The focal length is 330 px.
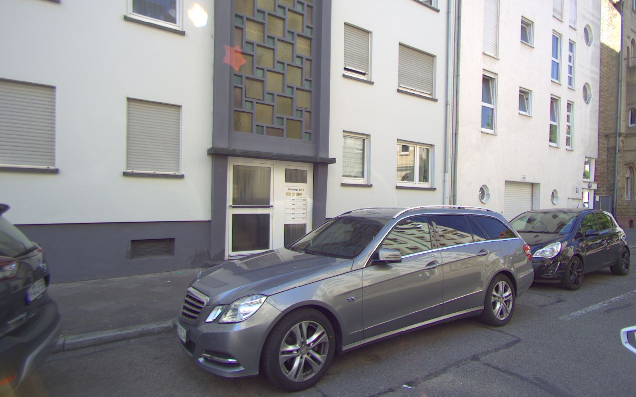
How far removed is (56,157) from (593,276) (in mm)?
10541

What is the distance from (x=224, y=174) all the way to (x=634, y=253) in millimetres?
12122

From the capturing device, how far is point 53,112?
18.2ft

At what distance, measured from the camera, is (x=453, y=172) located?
11171 mm

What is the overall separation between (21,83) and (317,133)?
557 cm

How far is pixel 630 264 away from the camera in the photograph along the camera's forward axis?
818cm

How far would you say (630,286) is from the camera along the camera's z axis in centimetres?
599

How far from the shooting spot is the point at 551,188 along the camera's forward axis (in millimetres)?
15162

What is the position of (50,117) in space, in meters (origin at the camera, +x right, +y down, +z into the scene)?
(-4.64, -1.37, 5.60)

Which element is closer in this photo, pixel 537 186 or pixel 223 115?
pixel 223 115

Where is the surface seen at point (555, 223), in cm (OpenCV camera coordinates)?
(601, 55, 836)

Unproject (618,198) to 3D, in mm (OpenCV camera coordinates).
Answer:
(17700, -144, 19380)

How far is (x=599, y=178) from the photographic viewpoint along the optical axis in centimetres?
1949

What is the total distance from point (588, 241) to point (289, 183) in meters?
6.43

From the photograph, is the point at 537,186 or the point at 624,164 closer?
the point at 537,186

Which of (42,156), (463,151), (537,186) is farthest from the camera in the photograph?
(537,186)

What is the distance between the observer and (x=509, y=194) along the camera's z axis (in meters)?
13.7

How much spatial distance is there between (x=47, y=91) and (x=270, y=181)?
429 cm

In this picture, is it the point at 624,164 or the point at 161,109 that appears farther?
the point at 624,164

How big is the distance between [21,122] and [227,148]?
3338mm

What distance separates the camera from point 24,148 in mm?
5441

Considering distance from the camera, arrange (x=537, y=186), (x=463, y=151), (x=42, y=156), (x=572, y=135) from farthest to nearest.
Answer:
(x=572, y=135) > (x=537, y=186) > (x=463, y=151) > (x=42, y=156)

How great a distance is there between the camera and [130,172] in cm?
616
